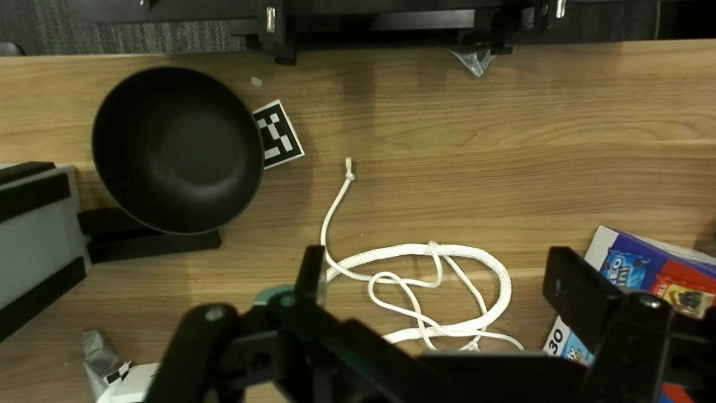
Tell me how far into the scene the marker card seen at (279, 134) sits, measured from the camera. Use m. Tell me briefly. The marker card seen at (279, 134) is at a depth of 0.458 metres.
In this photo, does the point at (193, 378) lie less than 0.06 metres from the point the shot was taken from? No
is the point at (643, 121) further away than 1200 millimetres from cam No
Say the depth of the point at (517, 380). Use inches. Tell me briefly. The point at (517, 380) is at a depth of 3.5 inches.
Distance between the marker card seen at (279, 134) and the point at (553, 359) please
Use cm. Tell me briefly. The distance from the marker card seen at (279, 134) to the point at (553, 359) is 40.2 centimetres.
